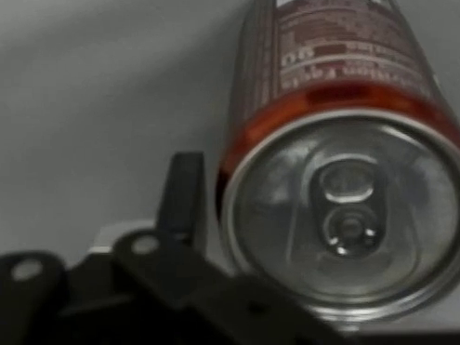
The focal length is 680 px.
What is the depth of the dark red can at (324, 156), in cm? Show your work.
Physical size ≈ 5.1 cm
Edge pixels: (220, 212), (442, 95)
Size in the image = √((442 − 220)² + (212 − 95)²) = 251 px
Depth = focal length × physical size ÷ size in the image = 680 × 5.1 ÷ 251 = 13.8 cm
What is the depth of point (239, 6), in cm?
22.7
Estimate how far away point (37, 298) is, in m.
0.100
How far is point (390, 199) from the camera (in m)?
0.134
